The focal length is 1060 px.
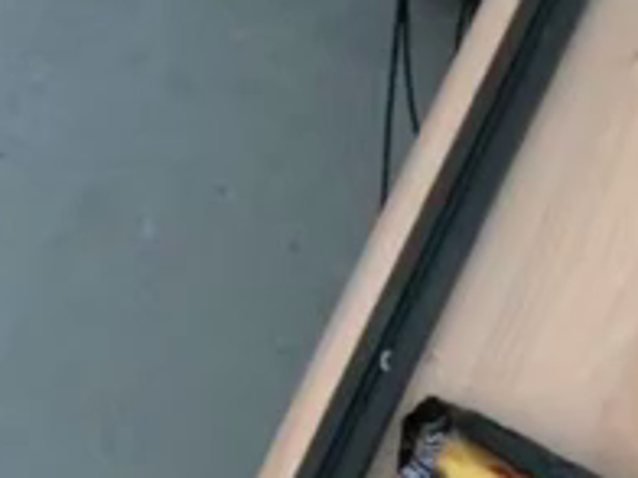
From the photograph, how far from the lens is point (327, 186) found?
4.105ft

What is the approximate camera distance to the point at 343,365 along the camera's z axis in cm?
35.5

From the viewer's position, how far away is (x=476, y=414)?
34.9 cm

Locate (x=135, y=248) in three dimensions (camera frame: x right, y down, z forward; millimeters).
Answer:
(-211, 15, 1276)

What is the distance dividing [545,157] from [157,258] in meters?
0.937

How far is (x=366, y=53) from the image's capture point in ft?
4.194

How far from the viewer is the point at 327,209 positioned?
1.245 m

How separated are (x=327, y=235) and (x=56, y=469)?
41.5 centimetres

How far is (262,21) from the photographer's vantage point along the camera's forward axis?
4.297 ft

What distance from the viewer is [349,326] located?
1.186 ft

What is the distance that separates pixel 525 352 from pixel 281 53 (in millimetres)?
978

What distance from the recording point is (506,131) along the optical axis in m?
0.363

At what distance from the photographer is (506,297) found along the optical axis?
14.33 inches

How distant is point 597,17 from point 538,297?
0.102 m

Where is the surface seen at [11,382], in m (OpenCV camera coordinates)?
(-0.357, 0.171, 1.267)

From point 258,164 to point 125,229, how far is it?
0.175 meters

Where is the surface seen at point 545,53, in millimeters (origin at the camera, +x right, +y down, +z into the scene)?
(79, -63, 368)

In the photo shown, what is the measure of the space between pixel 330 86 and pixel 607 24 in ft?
2.981
